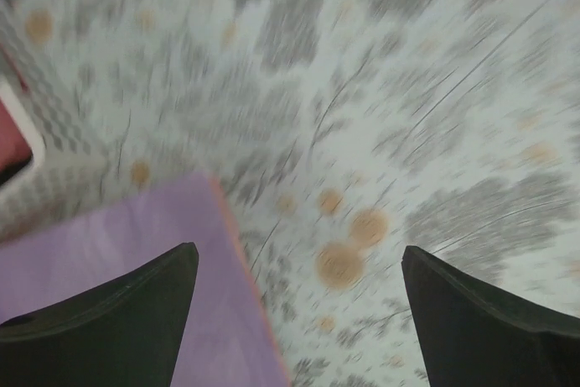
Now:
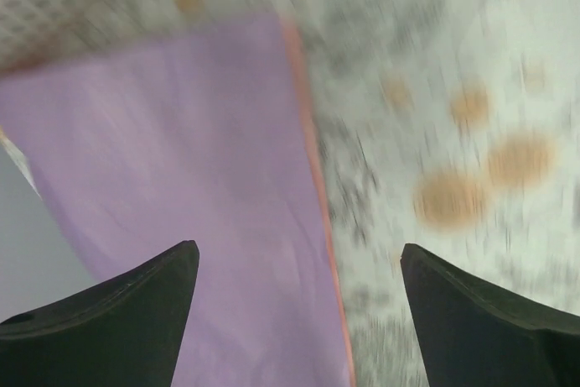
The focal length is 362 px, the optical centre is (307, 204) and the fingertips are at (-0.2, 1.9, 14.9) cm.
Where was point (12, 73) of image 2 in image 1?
out of view
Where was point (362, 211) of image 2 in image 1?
[285, 292]
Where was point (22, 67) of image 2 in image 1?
[5, 240]
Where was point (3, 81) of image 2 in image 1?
out of view
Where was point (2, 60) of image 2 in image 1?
out of view
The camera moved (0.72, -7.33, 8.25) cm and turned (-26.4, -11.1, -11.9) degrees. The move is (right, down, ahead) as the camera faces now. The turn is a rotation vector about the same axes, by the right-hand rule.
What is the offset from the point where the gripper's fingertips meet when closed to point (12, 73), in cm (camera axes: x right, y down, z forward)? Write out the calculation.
In image 1: out of view, so can't triangulate
Estimated depth ≈ 25.9 cm
Right of the camera ≈ -21.4 cm
Down from the camera ≈ -9.5 cm
From the fingertips = (right, down, depth) - fingertips = (-21.4, -9.5, 25.9) - (-0.2, 1.9, 14.9) = (-21.2, -11.4, 11.0) cm
Is that point where the fingertips would close? no
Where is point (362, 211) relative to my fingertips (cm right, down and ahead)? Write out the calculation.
In image 1: (285, 292)
Lens distortion: small
Without the rotation = (285, 292) rotated by (26.4, 11.1, 11.9) degrees = (356, 124)
Disparity in y = 124 - 211 = -87 px
Pixels from centre = 124 - 204 = -80 px
Depth = (focal length * move down - pixels from centre * move ahead) / disparity = (362 * (-7.33) - (-80) * 8.25) / (-87) = (-2653.46 - (-660)) / (-87) = -1993.46 / (-87) = 22.9 cm
Right of the camera = (x - centre x) * depth / focal length = (362 - 307) * 22.9 / 362 = 3.5 cm
Down from the camera = (y - centre y) * depth / focal length = (211 - 204) * 22.9 / 362 = 0.4 cm
From the fingertips = (right, down, depth) - fingertips = (3.5, 0.4, 22.9) - (-0.2, 1.9, 14.9) = (3.7, -1.5, 8.0) cm
Is that point where the fingertips would close? no
